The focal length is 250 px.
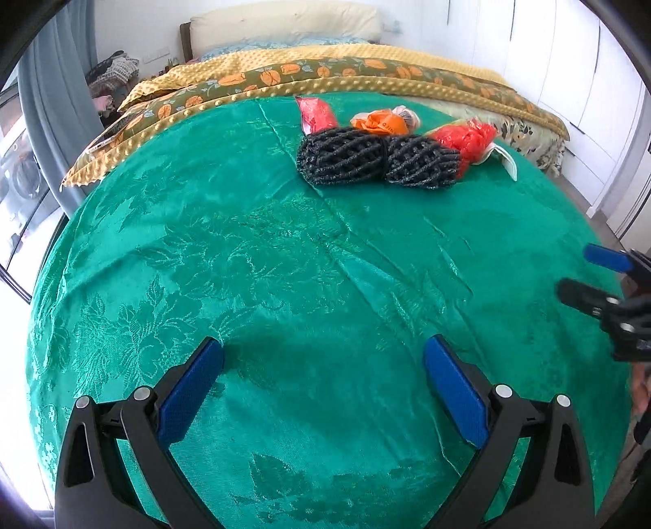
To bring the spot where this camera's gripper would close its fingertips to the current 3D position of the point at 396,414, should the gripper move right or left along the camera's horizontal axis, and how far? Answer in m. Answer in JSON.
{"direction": "right", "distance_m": 0.031}

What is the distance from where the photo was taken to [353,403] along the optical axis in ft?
0.313

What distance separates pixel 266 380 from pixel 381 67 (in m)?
0.572

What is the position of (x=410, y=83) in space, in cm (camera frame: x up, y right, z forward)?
(41.9, 18.9, 41.2)

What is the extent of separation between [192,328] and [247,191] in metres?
0.112

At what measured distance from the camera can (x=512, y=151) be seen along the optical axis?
276 mm

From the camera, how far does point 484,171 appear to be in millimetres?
215

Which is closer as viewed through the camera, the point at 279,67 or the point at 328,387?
the point at 328,387

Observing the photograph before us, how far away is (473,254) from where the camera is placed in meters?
0.145

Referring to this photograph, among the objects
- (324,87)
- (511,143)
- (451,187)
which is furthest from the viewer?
(511,143)

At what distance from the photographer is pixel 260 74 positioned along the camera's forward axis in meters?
0.328

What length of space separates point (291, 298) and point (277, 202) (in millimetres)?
79

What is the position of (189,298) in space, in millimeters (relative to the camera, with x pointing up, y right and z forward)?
(-15, -76, 124)

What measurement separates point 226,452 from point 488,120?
2.784 feet

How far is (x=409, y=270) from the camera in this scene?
0.447 feet

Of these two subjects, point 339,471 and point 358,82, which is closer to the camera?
point 339,471

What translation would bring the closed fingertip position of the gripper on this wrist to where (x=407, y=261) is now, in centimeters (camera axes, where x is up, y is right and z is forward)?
(4.1, 4.8, 1.0)

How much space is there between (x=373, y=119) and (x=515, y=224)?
0.153m

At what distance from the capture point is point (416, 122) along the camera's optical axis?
8.45 inches

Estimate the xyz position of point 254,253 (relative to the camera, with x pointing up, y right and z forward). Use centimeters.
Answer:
(1.1, -4.2, 14.3)

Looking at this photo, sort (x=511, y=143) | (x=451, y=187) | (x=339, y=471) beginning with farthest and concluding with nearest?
(x=511, y=143)
(x=451, y=187)
(x=339, y=471)

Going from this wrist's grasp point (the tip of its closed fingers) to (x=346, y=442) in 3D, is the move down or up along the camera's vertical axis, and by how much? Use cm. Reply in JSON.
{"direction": "down", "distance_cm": 3.5}

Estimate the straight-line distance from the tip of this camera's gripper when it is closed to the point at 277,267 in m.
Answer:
0.046

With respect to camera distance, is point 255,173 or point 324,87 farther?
point 324,87

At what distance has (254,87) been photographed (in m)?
0.327

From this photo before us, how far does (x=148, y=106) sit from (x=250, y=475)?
571mm

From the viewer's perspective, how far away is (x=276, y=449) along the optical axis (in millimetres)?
83
